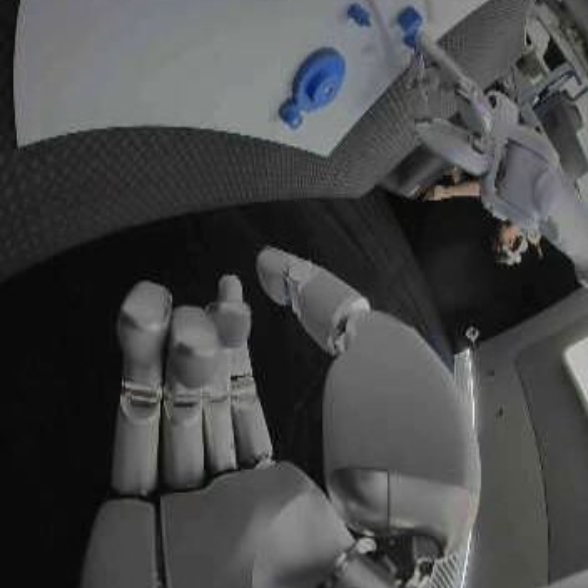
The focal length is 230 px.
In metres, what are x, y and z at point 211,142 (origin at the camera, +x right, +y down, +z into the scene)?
(-0.079, -0.123, 0.200)

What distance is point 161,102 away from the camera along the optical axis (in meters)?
0.127

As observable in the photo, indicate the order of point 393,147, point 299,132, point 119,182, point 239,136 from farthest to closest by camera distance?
point 393,147
point 299,132
point 239,136
point 119,182

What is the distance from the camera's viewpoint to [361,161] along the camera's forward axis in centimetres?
50.1

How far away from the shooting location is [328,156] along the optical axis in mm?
385

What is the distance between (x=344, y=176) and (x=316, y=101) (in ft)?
1.110

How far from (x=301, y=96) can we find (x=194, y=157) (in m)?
0.117

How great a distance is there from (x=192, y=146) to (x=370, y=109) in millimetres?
286

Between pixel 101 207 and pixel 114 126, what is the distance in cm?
7.2

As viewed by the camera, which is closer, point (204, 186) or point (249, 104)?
point (249, 104)

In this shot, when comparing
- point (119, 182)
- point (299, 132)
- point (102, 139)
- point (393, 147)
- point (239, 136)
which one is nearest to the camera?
point (102, 139)

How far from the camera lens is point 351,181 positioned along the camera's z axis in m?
0.577

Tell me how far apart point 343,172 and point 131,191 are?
1.459 ft

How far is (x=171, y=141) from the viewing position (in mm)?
165

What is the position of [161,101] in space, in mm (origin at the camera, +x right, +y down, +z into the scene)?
(-92, -117, 126)

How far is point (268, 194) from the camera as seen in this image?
370 mm

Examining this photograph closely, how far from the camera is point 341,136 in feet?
1.130

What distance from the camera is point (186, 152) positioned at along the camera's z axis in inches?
7.41

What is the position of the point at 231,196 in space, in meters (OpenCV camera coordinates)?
(-0.087, -0.113, 0.305)

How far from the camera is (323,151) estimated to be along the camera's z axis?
13.94 inches

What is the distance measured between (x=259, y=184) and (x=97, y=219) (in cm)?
22.5

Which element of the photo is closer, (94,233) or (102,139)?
(102,139)

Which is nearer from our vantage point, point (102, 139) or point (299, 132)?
point (102, 139)
